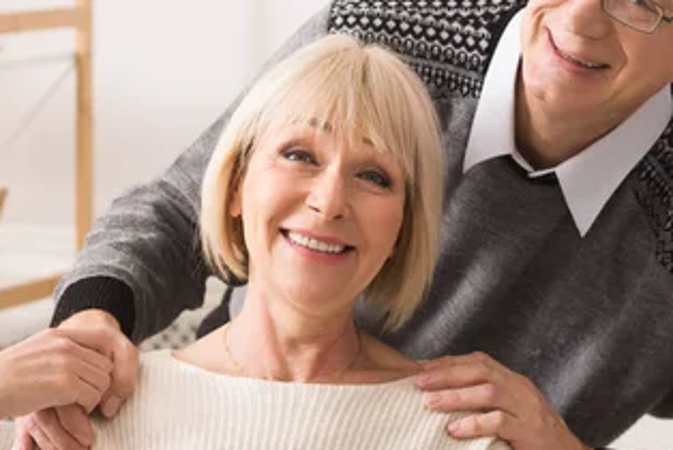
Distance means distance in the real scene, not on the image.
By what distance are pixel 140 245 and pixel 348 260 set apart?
1.21 feet

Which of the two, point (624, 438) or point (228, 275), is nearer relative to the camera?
point (228, 275)

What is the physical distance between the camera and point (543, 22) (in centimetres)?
195

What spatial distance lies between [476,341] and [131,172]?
1.69m

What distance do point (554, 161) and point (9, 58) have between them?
1.63 meters

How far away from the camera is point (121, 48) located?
144 inches

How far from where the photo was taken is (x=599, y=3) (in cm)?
189

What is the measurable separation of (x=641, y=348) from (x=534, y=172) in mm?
241

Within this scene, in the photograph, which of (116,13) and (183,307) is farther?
(116,13)

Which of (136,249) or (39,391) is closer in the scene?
(39,391)

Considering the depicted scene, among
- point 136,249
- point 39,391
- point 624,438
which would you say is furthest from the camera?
point 624,438

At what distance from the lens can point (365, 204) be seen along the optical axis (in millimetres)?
1782

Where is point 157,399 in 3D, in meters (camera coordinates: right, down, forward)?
(-0.18, 0.18, 1.83)

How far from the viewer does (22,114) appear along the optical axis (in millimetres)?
3759

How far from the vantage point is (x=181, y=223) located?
2144 millimetres

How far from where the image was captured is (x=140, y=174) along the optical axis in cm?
369

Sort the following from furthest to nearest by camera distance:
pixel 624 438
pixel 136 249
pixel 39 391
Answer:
pixel 624 438 > pixel 136 249 > pixel 39 391

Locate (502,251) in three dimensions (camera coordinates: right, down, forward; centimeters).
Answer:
(19, 3, 206)

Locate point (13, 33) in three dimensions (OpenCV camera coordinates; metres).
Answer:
(-0.61, -0.36, 3.37)

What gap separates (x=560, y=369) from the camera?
2.12 m

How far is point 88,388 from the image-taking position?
178 centimetres

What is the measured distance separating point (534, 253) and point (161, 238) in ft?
1.45

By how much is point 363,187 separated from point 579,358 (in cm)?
44
